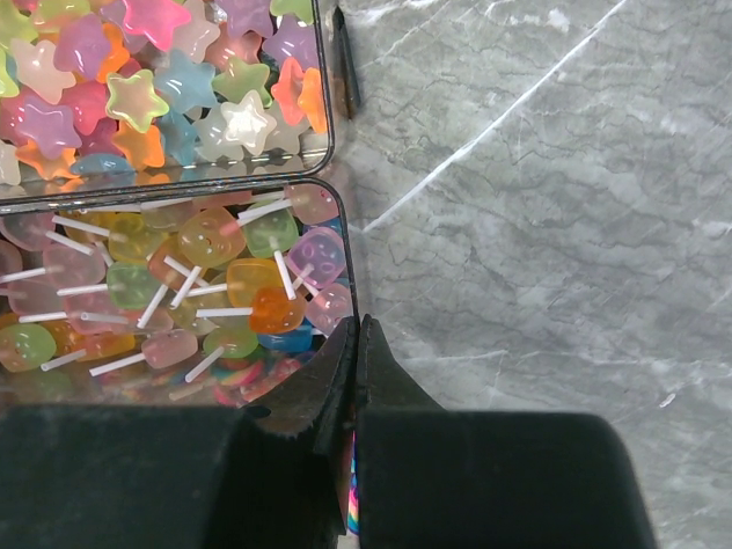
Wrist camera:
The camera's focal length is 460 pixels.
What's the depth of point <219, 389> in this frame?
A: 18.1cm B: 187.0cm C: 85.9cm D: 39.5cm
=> A: 18.1cm
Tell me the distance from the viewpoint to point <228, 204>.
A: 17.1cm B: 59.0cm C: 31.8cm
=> A: 17.1cm
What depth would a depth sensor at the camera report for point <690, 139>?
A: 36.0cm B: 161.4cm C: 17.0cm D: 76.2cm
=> C: 17.0cm
